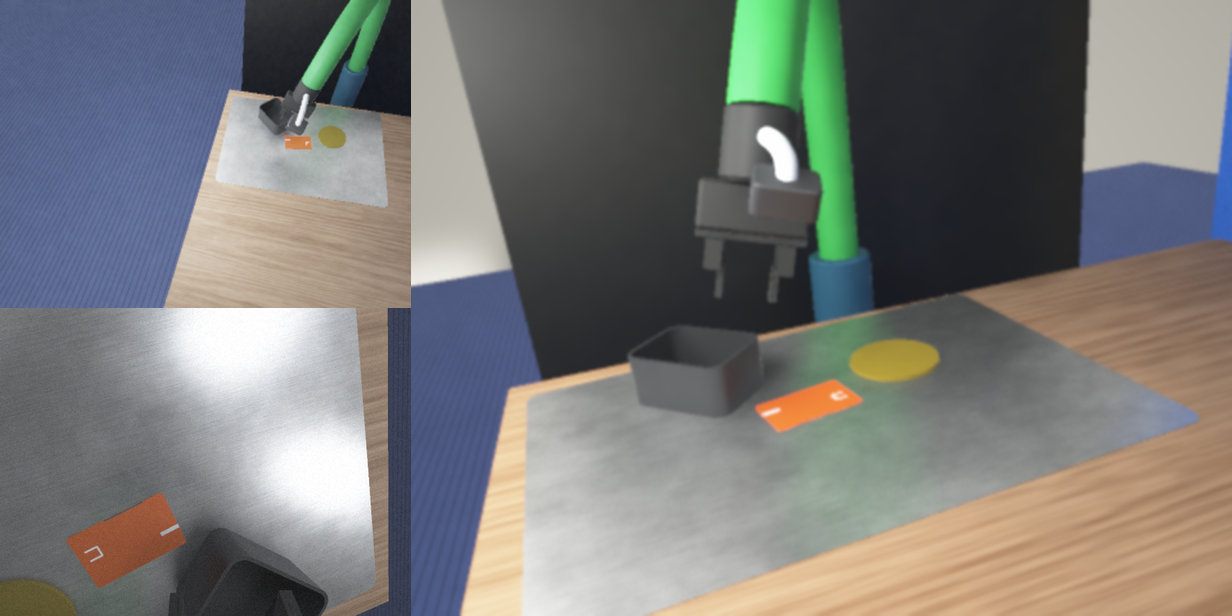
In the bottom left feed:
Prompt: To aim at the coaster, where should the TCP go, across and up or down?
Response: 15.4 centimetres to the left, 9.2 centimetres down.

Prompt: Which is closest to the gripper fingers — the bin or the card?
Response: The card.

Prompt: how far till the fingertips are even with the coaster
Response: About 6.4 centimetres.

